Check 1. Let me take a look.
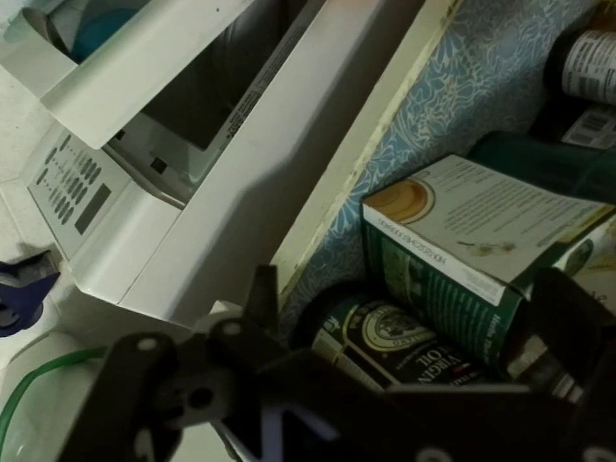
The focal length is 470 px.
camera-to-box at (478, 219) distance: 9.7 inches.
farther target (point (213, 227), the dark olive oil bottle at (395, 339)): Point (213, 227).
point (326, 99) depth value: 14.0 inches.
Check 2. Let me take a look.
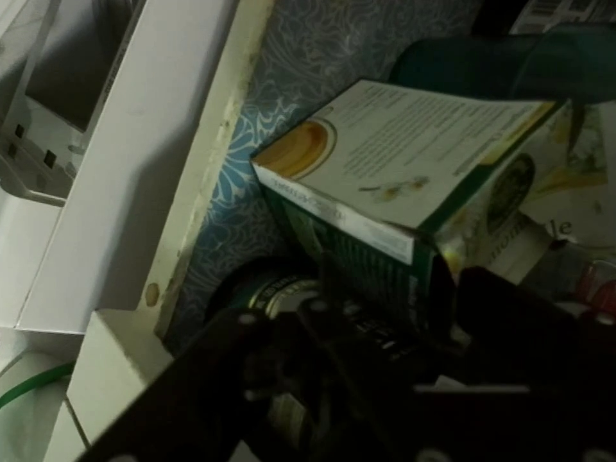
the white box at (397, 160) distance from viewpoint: 7.0 inches.
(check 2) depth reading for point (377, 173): 7.0 inches.
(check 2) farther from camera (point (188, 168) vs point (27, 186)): Point (27, 186).
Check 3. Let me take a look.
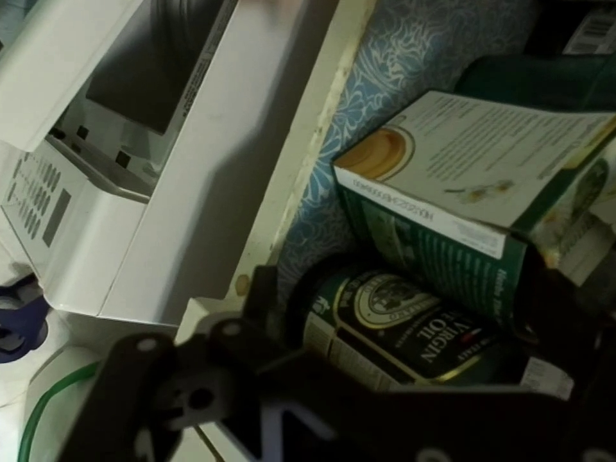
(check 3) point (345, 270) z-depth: 9.6 inches.
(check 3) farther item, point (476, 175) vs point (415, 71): Point (415, 71).
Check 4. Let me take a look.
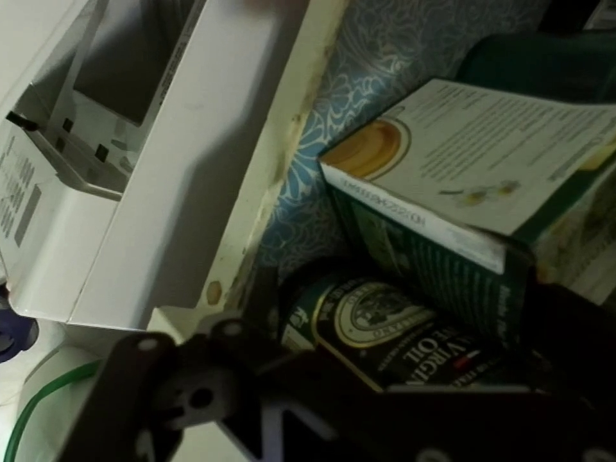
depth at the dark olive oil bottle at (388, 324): 7.2 inches.
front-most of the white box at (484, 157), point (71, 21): The white box at (484, 157).
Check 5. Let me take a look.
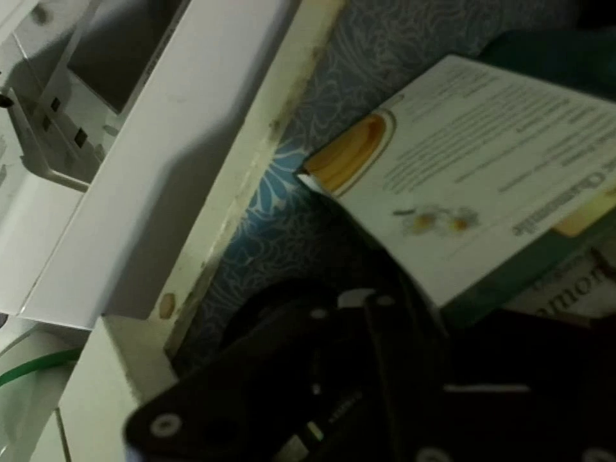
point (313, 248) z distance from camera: 8.5 inches.
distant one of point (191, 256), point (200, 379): Point (191, 256).
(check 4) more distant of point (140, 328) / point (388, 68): Point (140, 328).
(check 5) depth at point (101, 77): 16.9 inches.
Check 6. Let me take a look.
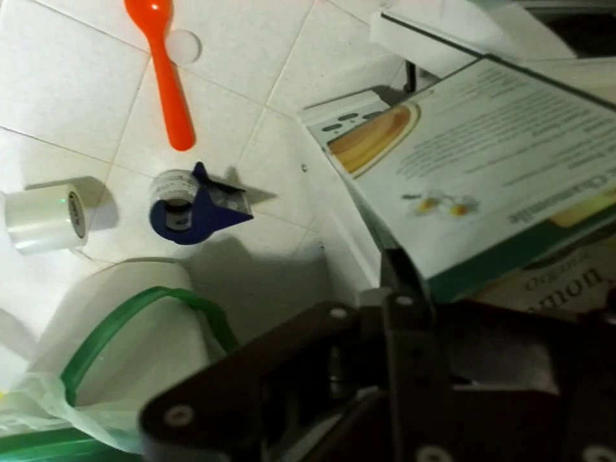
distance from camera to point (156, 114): 16.9 inches.
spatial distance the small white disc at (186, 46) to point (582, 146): 13.7 inches.
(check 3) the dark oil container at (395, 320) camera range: 8.2 inches.
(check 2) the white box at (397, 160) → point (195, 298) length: 4.6 inches.
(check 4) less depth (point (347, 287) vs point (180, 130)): Point (347, 287).
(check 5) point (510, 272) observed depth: 4.6 inches.
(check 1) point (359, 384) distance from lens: 3.5 inches.
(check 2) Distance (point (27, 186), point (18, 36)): 10.0 inches.
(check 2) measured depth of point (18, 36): 17.4 inches.
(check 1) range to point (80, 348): 22.4 inches.
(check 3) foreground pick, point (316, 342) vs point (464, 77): Point (316, 342).
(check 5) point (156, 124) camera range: 10.0 inches.
